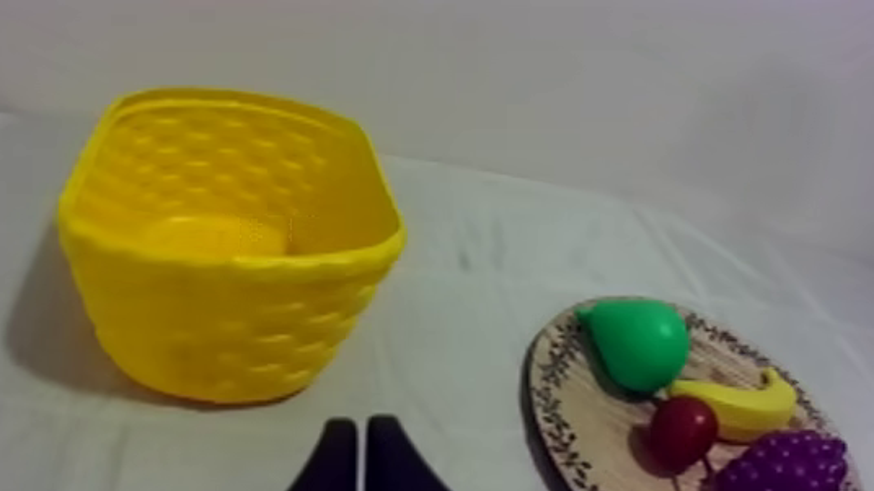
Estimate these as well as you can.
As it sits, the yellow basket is eleven centimetres tall.
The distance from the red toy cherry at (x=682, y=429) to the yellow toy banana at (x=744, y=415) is nine centimetres.
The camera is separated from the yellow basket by forty-nine centimetres.
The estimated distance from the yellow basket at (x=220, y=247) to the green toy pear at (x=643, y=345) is thirty-three centimetres.
